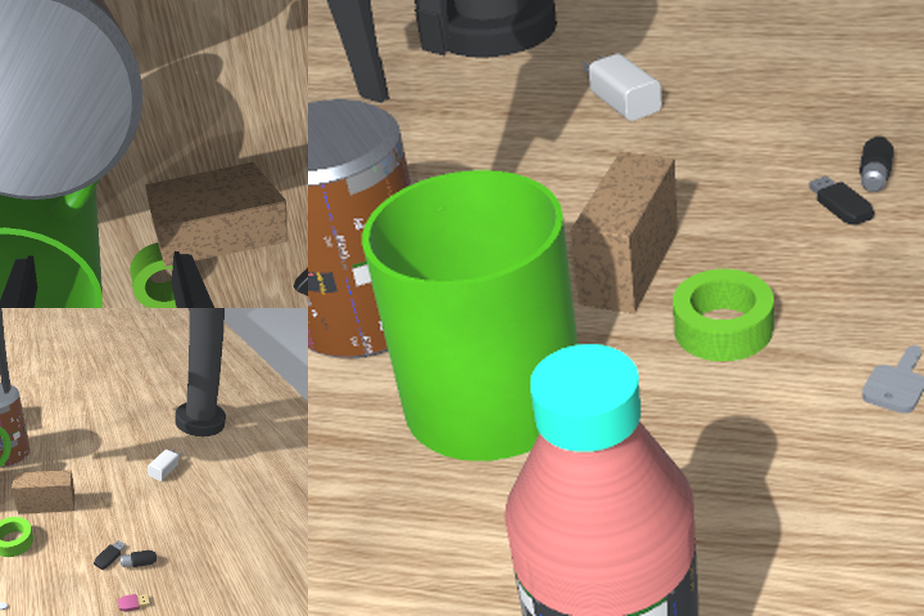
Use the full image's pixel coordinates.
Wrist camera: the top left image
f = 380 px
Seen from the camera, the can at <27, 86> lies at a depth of 11.4 cm.
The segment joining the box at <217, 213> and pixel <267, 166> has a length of 6.9 cm.
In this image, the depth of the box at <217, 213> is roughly 22.8 cm.
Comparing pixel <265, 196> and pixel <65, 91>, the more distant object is pixel <265, 196>.
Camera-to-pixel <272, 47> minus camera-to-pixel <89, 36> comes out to 12.7 cm.
